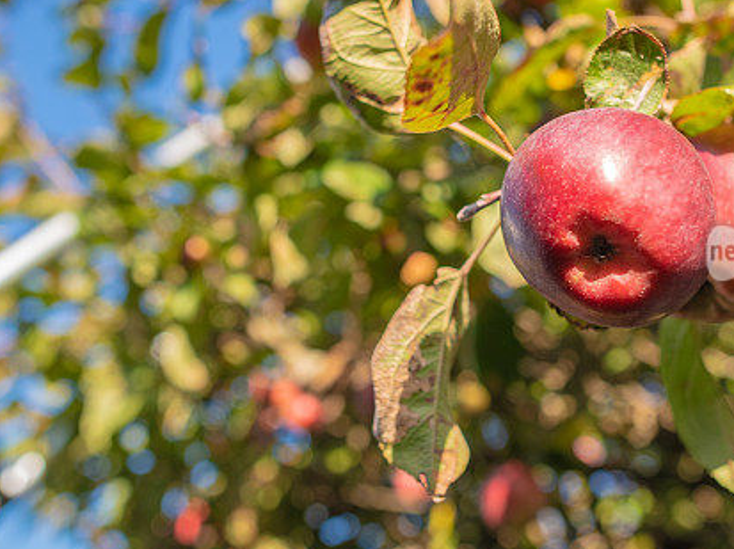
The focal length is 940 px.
* **the ripe red apple at pixel (608, 215) physical width:** 7.1 centimeters
* **the green leaf at pixel (422, 384) distance from viewpoint:** 32.7 centimeters
* **the yellowing leaf at pixel (454, 61) depth value:** 29.5 centimeters
* **approx. length of the green leaf at pixel (422, 384):** 7.8 centimeters
